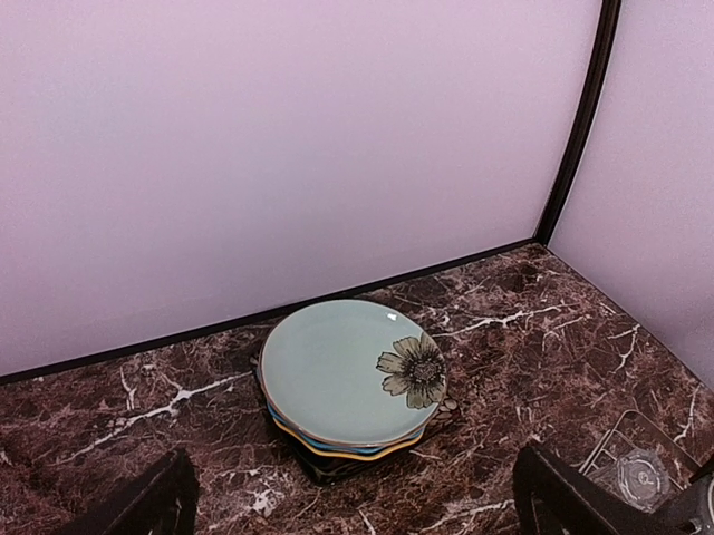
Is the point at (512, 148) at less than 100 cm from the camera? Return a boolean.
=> True
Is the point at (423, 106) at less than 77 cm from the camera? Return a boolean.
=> True
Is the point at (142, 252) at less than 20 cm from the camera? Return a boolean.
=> False
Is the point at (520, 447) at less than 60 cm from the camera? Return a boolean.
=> True
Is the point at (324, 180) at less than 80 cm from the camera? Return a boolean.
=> True
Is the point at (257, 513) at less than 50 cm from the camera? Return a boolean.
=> True
